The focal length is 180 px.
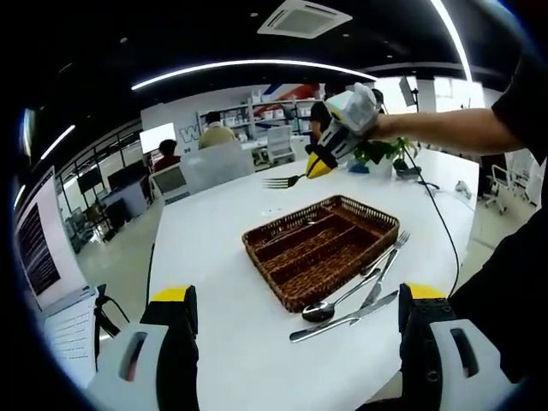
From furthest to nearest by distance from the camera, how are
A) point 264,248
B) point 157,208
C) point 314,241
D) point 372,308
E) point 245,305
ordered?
point 157,208 > point 314,241 > point 264,248 > point 245,305 > point 372,308

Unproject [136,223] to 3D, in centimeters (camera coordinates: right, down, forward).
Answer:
(-331.7, 27.2, 282.1)

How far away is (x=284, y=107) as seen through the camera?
3.620 m

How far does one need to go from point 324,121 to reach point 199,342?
1.826 m

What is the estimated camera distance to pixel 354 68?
12.832ft

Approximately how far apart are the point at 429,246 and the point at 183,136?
18.764 ft

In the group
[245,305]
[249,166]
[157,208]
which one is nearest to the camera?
[245,305]

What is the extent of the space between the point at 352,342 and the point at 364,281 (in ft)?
0.453

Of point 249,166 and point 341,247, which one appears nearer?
point 341,247

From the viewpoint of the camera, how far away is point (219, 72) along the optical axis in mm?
3394

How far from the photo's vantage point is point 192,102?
13.118 feet

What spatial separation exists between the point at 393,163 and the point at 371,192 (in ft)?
0.942

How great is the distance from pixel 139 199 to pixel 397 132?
15.379 feet

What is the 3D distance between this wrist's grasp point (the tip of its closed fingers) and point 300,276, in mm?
264

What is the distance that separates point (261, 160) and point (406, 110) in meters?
4.320

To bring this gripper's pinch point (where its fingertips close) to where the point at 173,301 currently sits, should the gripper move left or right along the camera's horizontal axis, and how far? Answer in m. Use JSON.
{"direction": "left", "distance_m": 0.065}

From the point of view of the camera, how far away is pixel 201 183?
1.094 meters

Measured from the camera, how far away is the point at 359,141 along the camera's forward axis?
293mm

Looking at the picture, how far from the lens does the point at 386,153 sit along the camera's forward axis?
2.429 feet

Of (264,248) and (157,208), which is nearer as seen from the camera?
(264,248)

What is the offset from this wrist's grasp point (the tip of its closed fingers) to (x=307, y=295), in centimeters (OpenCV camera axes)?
(3.2, 9.8, 16.8)

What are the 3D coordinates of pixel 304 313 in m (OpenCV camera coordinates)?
(0.022, 0.172, 0.269)

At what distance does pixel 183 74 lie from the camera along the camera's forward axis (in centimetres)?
280.2

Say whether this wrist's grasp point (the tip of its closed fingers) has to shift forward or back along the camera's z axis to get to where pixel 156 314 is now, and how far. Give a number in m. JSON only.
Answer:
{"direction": "back", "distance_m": 0.060}

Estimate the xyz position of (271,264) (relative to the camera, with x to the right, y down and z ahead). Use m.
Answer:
(-0.046, 0.125, 0.415)

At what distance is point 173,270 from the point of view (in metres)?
0.423

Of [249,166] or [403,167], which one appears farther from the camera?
[249,166]
